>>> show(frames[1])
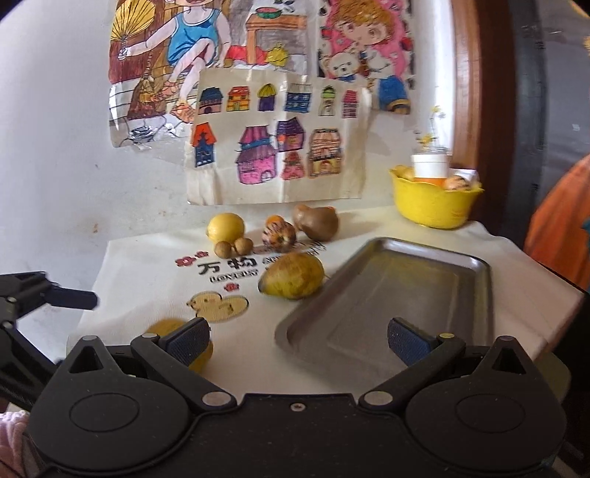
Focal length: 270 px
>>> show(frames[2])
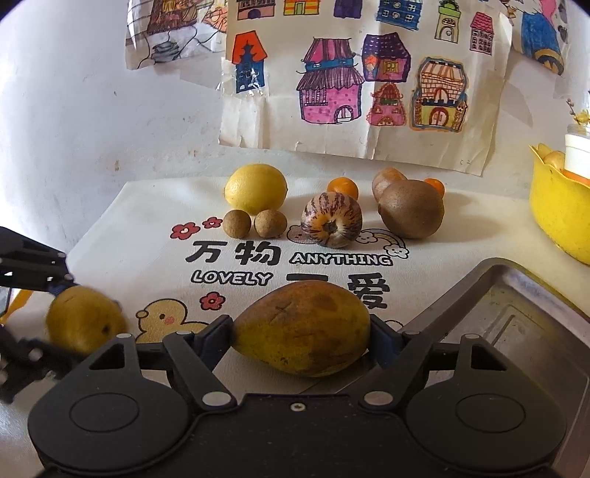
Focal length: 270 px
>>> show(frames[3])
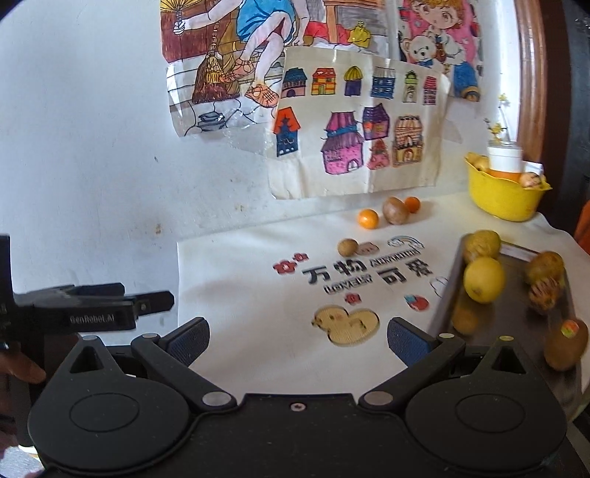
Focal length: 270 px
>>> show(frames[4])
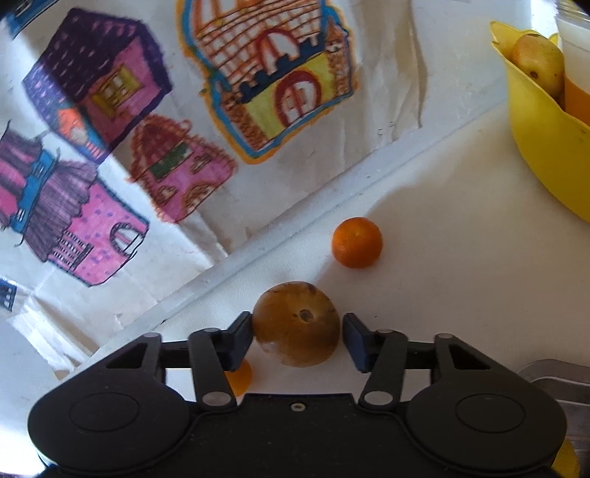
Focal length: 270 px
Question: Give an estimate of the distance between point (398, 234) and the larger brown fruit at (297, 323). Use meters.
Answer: 0.098

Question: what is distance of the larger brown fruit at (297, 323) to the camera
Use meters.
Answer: 0.140

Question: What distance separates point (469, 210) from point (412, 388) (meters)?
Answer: 0.131

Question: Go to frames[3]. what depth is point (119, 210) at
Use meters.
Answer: 0.396

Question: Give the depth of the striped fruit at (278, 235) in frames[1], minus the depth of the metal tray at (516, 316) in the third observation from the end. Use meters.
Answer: 0.236

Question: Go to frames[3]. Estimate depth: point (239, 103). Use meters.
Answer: 0.372

